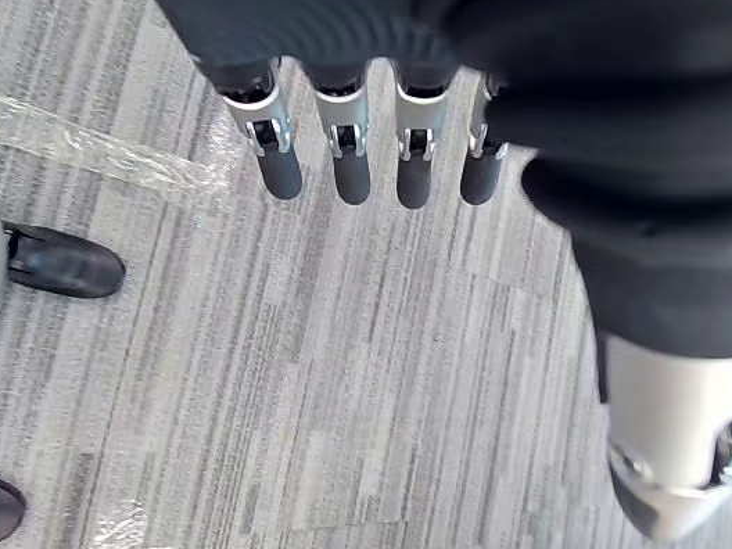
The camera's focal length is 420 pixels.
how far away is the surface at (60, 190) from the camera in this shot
522 mm
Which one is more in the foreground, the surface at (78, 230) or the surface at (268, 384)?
The surface at (78, 230)
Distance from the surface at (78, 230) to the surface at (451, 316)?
586 mm
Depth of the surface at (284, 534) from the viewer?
645 mm
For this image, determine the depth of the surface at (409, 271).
753 mm
